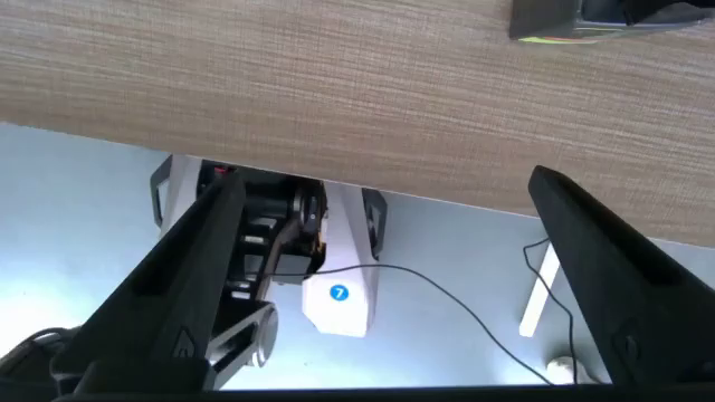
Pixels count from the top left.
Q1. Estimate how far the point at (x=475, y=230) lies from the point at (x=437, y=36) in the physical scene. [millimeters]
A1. ~951 millimeters.

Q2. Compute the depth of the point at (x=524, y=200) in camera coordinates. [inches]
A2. ~11.6 inches.

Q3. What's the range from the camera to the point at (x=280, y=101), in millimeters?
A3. ~278 millimeters.

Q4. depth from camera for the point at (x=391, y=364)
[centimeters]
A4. ~130.4 centimeters.

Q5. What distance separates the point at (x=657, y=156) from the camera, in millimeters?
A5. ~277 millimeters.

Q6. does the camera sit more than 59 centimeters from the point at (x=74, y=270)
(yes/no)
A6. Yes.

